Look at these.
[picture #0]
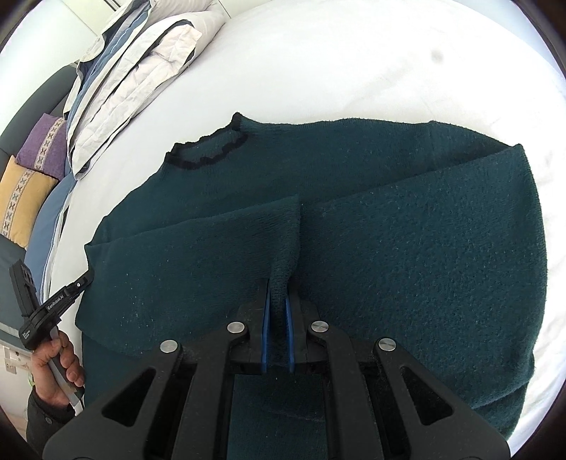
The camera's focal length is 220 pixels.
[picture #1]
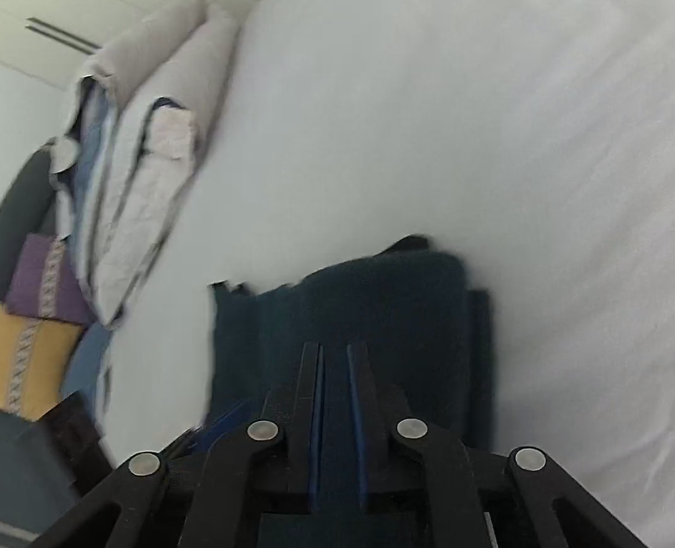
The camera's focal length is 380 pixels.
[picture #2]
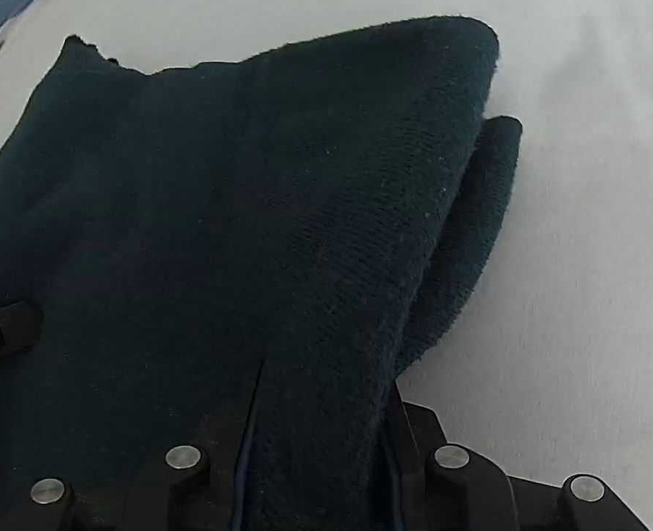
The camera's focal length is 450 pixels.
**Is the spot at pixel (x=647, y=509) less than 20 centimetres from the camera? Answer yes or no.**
yes

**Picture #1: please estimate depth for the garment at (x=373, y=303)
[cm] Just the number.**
17.5

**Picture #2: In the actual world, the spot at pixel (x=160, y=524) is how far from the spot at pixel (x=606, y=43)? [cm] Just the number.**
25.8

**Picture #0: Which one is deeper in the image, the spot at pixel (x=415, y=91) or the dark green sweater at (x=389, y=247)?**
spot at pixel (x=415, y=91)

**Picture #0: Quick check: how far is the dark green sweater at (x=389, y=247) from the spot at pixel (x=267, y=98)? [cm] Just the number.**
19.5

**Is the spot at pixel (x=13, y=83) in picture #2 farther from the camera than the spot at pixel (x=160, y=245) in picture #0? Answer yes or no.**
yes

